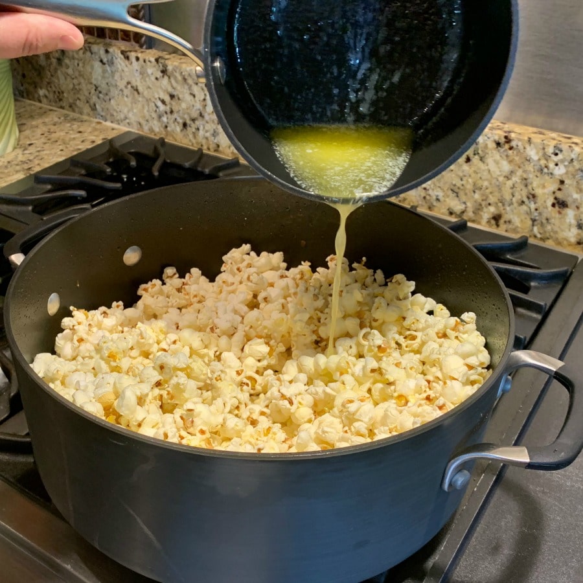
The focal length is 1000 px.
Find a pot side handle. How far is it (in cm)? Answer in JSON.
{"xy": [38, 233], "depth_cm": 72.3}
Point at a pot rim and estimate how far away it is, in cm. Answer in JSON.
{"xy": [256, 457], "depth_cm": 47.5}
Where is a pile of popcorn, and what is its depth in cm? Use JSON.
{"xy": [269, 358], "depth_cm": 67.6}
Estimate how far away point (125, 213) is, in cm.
68.7
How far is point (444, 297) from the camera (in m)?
0.678
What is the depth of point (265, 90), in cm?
62.0
